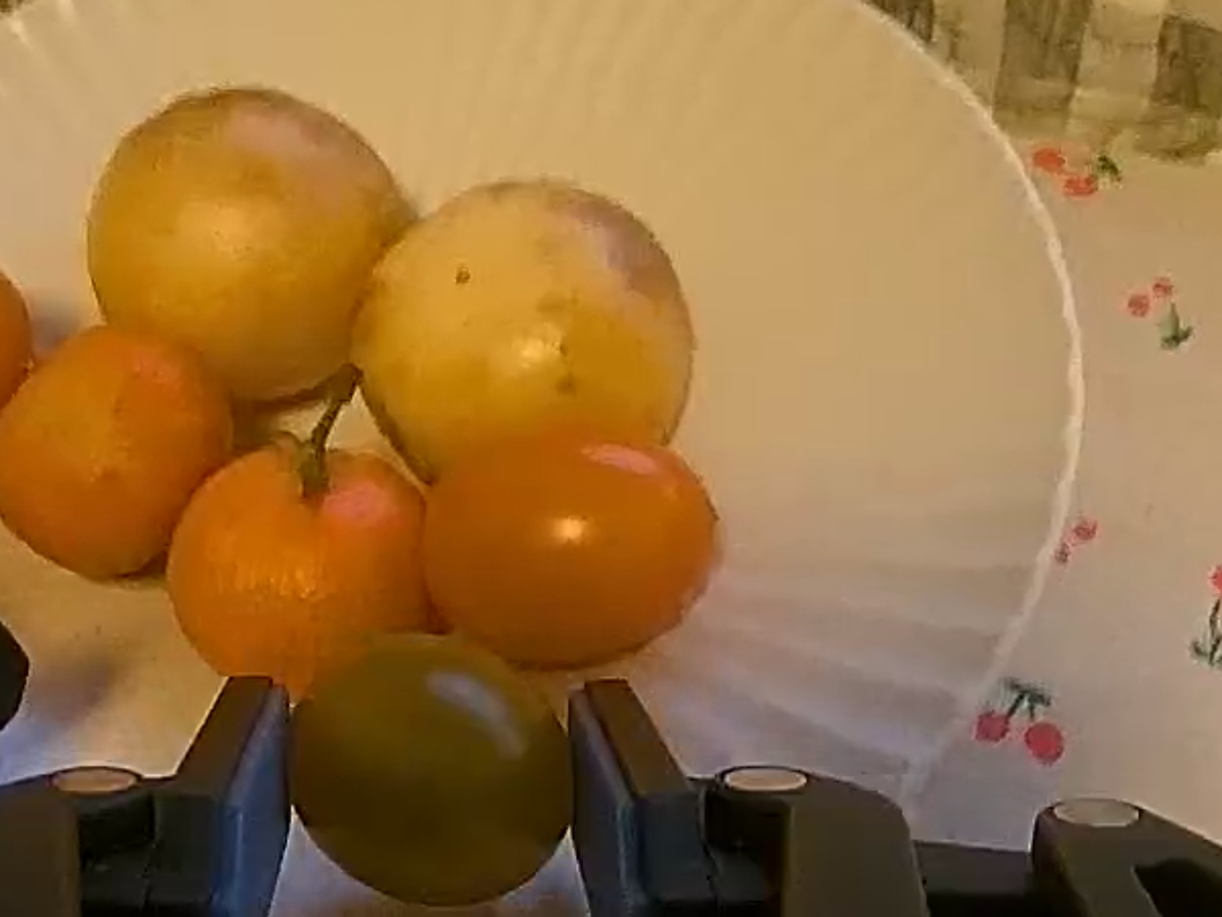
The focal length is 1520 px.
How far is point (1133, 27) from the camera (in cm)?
26.5
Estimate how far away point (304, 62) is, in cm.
27.5
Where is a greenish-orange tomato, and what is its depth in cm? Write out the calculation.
Pixel: (434, 787)
Opposite edges: (431, 636), (431, 907)
Span in the image = 907 − 636 = 271 px
Physical span ≈ 2.6 cm
Depth = focal length × physical span ÷ span in the image = 1520 × 2.6 ÷ 271 = 14.6 cm
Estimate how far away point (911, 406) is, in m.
0.204
